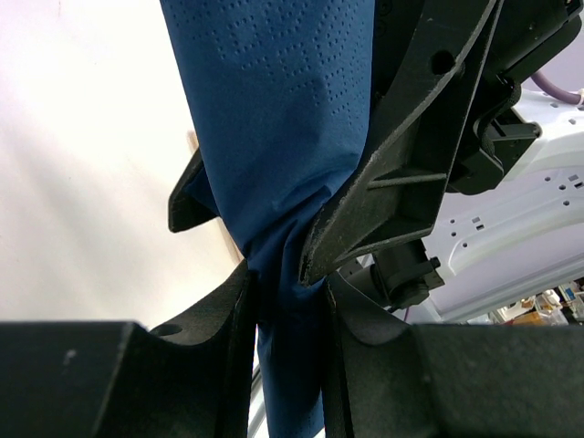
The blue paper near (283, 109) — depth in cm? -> 8.9 centimeters
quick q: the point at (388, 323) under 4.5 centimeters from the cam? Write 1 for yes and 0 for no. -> 0
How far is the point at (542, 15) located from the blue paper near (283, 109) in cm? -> 17.1 centimeters
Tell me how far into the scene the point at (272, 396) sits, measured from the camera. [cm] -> 12.2 centimeters
